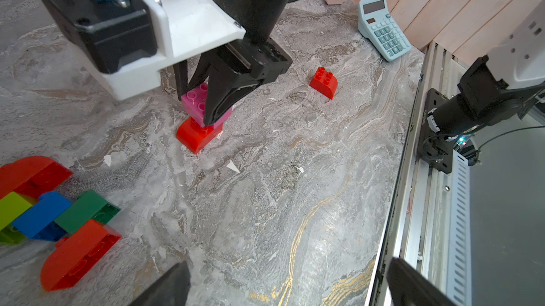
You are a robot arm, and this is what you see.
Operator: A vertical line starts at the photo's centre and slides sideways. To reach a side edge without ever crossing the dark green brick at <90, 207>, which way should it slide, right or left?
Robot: right
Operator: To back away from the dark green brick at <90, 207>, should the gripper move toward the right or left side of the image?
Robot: right
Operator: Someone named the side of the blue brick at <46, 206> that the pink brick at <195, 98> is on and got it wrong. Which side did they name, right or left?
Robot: left
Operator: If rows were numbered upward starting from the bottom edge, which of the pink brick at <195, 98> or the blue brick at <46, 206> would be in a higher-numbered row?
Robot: the pink brick
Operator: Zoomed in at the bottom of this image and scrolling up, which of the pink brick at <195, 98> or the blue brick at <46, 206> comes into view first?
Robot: the blue brick
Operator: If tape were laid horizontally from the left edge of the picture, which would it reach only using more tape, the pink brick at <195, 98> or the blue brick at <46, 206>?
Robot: the pink brick
